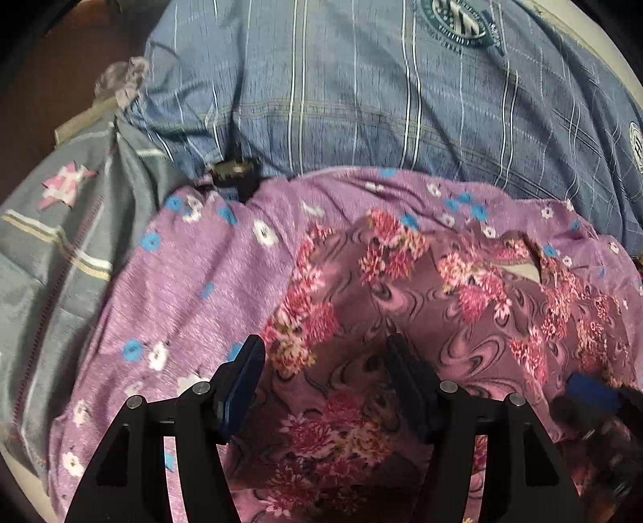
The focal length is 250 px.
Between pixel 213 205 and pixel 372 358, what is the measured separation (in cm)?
21.8

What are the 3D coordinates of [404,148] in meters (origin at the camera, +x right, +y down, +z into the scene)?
(0.117, -0.182, 0.315)

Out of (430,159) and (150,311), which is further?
(430,159)

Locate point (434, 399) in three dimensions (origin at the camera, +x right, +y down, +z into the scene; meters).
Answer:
(0.036, 0.041, 0.068)

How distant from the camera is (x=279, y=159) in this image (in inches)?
13.74

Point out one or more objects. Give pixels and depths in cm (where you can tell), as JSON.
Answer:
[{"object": "big blue striped pillow", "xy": [362, 89], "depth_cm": 26.9}, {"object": "pink star", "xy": [66, 185]}]

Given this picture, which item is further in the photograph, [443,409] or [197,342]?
[197,342]

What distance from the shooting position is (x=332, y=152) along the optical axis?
338 millimetres

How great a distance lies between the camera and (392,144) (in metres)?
0.315

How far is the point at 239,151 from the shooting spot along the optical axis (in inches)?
13.12

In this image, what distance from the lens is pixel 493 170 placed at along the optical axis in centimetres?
30.3

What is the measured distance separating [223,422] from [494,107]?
448mm

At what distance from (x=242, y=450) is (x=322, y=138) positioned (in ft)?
1.203

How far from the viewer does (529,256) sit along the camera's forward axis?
19.0cm

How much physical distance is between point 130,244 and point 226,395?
229mm

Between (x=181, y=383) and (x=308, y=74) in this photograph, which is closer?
(x=181, y=383)

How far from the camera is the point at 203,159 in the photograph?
0.329 m

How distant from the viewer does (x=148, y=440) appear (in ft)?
0.157
